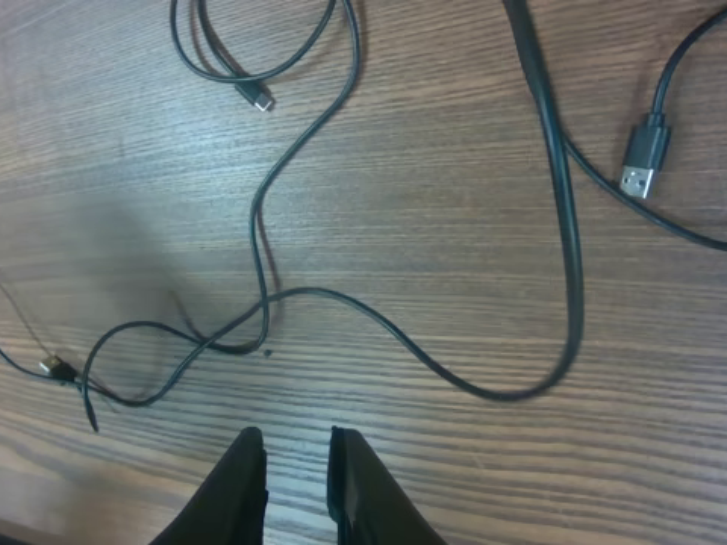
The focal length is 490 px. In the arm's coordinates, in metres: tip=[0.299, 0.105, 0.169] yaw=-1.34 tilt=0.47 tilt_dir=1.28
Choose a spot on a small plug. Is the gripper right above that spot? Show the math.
Small plug: at (645, 153)
Where the gripper would land: (444, 275)
Error right in the picture ~ 0.081 m
Error up in the picture ~ 0.061 m
Picture right, in the arm's axes = (cos(yaw), sin(yaw)) = (cos(-1.34), sin(-1.34)) = (0.229, -0.973)
Picture up, in the arm's axes = (-sin(yaw), cos(yaw)) = (0.973, 0.229)
Move = error right * picture right + error up * picture up = 0.081 * (0.229, -0.973) + 0.061 * (0.973, 0.229) = (0.078, -0.065) m
Goal = tip + move = (0.299, 0.105) + (0.078, -0.065) = (0.377, 0.040) m
Distance to move = sqrt(0.078**2 + (-0.065)**2) = 0.102 m
Lined up (within 0.02 m)? 0.102 >= 0.02, so no
